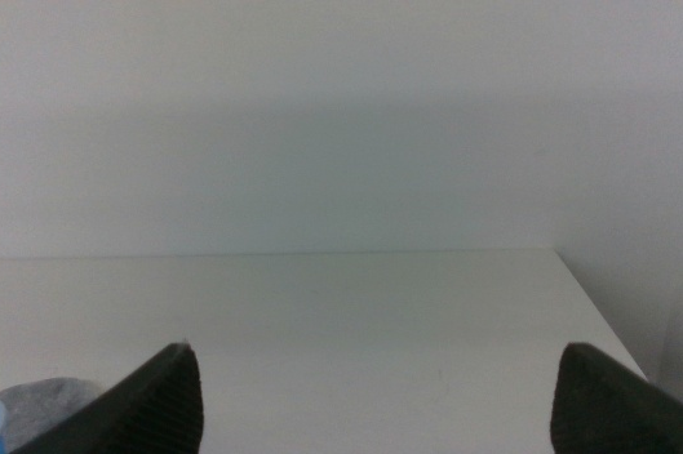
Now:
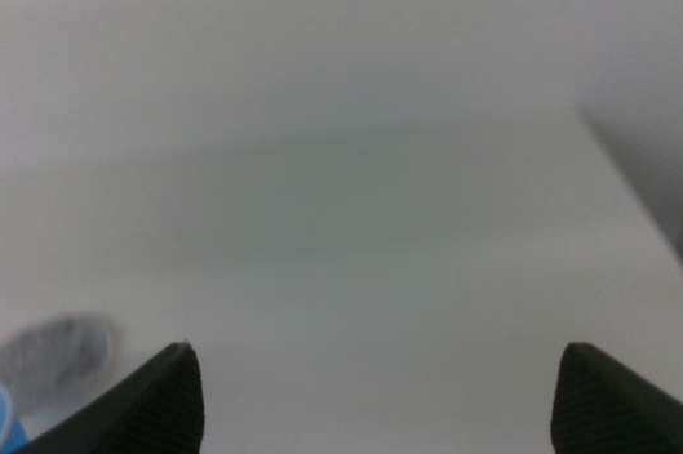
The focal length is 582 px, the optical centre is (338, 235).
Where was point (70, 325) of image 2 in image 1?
[61, 384]
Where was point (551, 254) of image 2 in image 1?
[527, 360]
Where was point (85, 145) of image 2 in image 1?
[102, 239]
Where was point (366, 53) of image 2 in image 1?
[367, 180]
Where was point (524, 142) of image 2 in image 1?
[506, 270]
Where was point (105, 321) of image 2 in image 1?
[94, 386]
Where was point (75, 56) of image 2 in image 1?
[111, 158]
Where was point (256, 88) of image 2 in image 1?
[266, 201]
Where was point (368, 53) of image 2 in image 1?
[369, 180]
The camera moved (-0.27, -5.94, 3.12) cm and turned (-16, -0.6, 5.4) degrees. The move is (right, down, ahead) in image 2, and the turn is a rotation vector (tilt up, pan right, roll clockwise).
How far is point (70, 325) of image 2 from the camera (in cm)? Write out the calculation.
Same point in image 1: (61, 384)
Lens distortion: small
Corrected for the turn = (61, 384) rotated by (16, 0.6, -5.4) degrees = (85, 242)
Parallax in y = 242 - 325 = -83 px
Pixels from centre = 242 - 235 = 7 px
Depth = (focal length · move down - pixels from centre · move ahead) / parallax = (582 · (-5.94) - 7 · 3.12) / (-83) = (-3457.08 - 21.84) / (-83) = -3478.92 / (-83) = 41.9 cm
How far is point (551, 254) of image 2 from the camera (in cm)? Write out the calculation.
Same point in image 1: (527, 360)
Lens distortion: small
Corrected for the turn = (527, 360) rotated by (16, 0.6, -5.4) degrees = (534, 178)
Parallax in y = 178 - 254 = -76 px
Pixels from centre = 178 - 235 = -57 px
Depth = (focal length · move down - pixels from centre · move ahead) / parallax = (582 · (-5.94) - (-57) · 3.12) / (-76) = (-3457.08 - (-177.84)) / (-76) = -3279.24 / (-76) = 43.1 cm
